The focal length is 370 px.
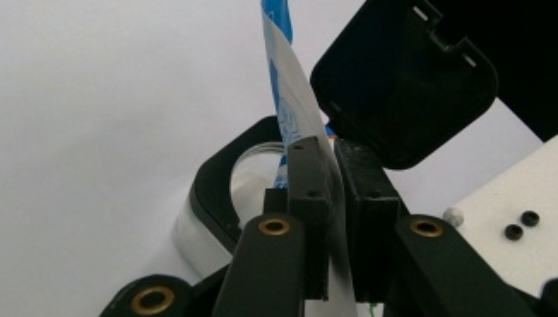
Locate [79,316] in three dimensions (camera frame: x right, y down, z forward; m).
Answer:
(-0.104, 0.082, 0.195)

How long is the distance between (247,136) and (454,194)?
0.241m

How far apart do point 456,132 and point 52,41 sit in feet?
0.876

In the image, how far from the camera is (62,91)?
249 mm

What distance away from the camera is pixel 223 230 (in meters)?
0.161

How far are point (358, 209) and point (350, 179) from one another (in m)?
0.012

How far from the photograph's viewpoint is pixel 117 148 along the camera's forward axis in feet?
0.803

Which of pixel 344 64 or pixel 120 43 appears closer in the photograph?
pixel 344 64

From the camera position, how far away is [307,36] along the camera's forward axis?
36.6cm

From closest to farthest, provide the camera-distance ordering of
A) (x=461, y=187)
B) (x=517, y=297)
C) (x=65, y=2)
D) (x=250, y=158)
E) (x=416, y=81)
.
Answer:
1. (x=517, y=297)
2. (x=416, y=81)
3. (x=250, y=158)
4. (x=65, y=2)
5. (x=461, y=187)

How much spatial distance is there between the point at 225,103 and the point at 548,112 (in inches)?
24.38

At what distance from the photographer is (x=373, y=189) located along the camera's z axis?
8.4 centimetres

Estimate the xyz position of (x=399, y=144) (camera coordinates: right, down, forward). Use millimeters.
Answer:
(61, -7, 187)

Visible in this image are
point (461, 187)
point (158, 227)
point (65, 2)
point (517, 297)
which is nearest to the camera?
point (517, 297)

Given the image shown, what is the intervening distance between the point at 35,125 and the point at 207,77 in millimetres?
123

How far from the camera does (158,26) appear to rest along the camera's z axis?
30.4 cm

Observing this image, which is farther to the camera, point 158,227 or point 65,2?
point 65,2

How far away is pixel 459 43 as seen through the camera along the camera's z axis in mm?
156

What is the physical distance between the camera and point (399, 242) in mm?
71

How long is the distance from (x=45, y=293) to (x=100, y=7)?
0.212m

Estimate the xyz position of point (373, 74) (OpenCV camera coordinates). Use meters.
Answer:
(0.046, -0.041, 0.180)

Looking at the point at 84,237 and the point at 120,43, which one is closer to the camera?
the point at 84,237

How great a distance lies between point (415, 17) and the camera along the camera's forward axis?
0.161 m
